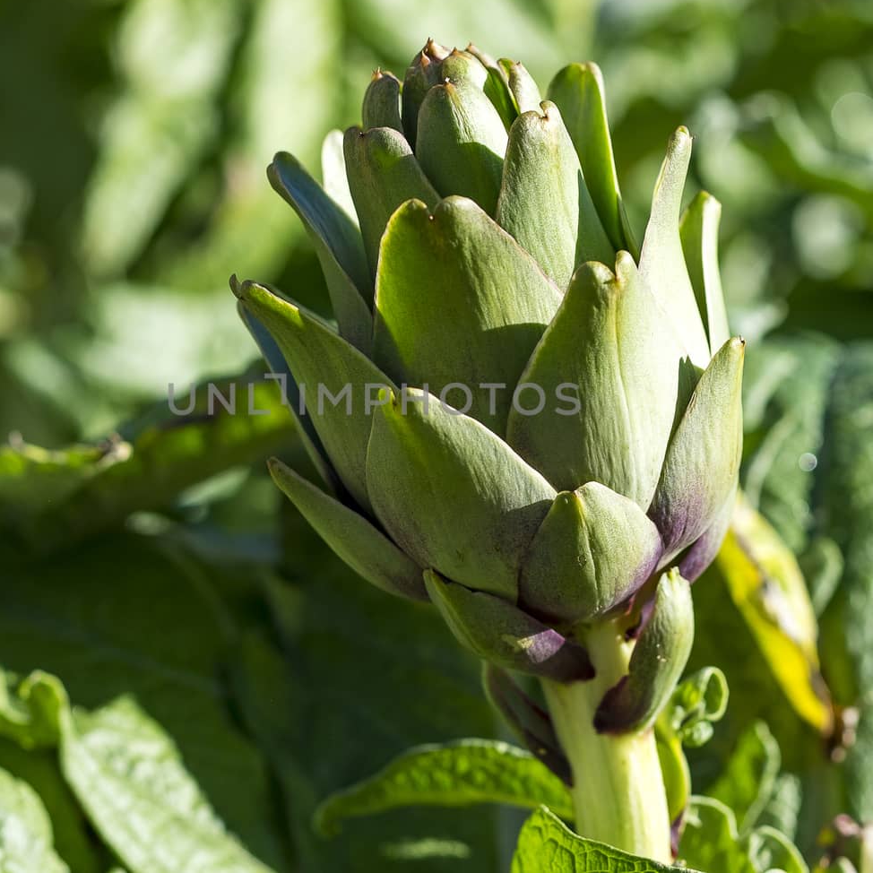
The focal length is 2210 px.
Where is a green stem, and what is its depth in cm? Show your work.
Location: (611, 757)
Opposite edges: (583, 636), (636, 855)
Size in the image = √((636 - 583)² + (855 - 636)²) = 225 px
Actual size ≈ 3.8 cm
Depth = focal length · actual size / size in the image = 2210 · 3.8 / 225 = 37.3 cm
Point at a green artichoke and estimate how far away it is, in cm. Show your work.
Location: (514, 375)
Opposite edges: (428, 41), (612, 730)
Size in the image = √((612 - 428)² + (730 - 41)²) = 713 px
Actual size ≈ 11.2 cm
Depth = focal length · actual size / size in the image = 2210 · 11.2 / 713 = 34.7 cm
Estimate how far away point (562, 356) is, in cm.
33.8
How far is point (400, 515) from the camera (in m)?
0.347
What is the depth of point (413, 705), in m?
0.494
